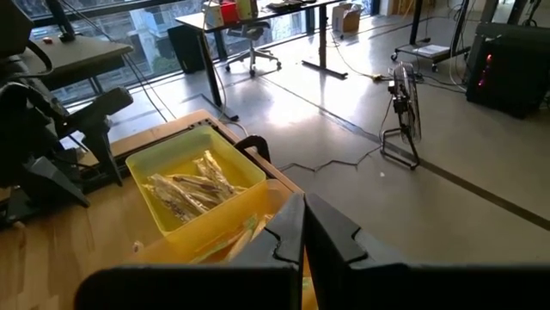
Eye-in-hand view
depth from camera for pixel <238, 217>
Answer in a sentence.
From the viewpoint of this photo, pixel <238, 217> is 45.2 centimeters away.
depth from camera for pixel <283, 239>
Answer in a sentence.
From the viewpoint of this photo, pixel <283, 239> is 6.7 centimeters away.
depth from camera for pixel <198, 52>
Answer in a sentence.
From the viewpoint of this photo, pixel <198, 52> is 342.4 centimeters away.
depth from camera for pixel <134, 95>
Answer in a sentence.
From the viewpoint of this photo, pixel <134, 95> is 318.8 centimeters away.
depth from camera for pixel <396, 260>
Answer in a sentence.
From the viewpoint of this photo, pixel <396, 260> is 5.6 centimeters away.
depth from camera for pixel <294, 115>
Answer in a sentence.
From the viewpoint of this photo, pixel <294, 115> is 248.6 centimeters away.
